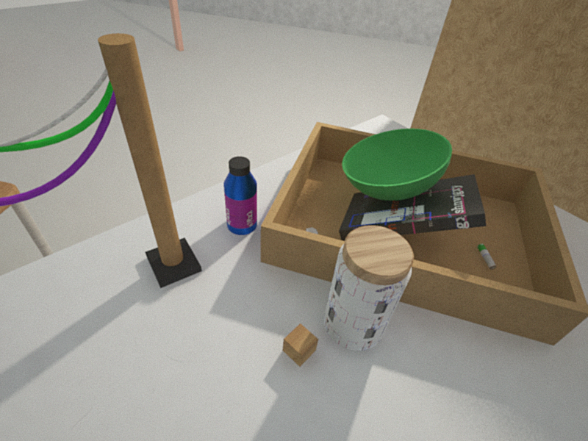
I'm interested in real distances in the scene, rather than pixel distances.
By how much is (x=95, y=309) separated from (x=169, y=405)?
0.162m

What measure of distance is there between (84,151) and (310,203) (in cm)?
36.3

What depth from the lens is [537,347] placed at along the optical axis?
1.514 feet

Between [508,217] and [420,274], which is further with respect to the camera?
[508,217]

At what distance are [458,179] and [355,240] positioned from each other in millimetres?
274

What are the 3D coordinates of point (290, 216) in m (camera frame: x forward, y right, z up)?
(0.600, -0.005, 0.007)

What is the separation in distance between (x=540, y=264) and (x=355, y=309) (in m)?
0.326

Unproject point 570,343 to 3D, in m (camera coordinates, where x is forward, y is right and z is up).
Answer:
(0.468, 0.358, -0.159)

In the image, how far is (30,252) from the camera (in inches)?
54.01

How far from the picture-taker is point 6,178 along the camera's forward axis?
1663 millimetres

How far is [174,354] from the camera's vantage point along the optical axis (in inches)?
16.65

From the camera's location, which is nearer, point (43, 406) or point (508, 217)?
point (43, 406)

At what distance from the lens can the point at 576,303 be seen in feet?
1.383

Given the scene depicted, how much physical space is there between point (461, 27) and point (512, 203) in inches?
17.70

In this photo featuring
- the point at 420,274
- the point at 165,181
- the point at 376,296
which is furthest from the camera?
the point at 420,274

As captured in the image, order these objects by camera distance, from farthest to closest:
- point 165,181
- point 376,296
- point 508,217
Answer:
point 508,217 > point 165,181 > point 376,296

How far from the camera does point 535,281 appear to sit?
525mm

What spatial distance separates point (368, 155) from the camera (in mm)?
619

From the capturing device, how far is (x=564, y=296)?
0.448 m

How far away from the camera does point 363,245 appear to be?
1.205 feet

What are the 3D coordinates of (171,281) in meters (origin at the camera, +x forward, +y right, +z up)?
(0.488, -0.165, -0.083)

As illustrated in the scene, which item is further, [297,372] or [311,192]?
[311,192]

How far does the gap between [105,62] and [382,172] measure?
1.435ft
